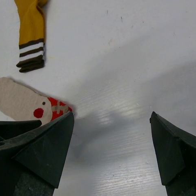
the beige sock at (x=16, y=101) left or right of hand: left
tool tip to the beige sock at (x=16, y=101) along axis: 144 mm
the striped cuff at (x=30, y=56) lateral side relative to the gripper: left
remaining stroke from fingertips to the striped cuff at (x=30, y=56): 221 mm
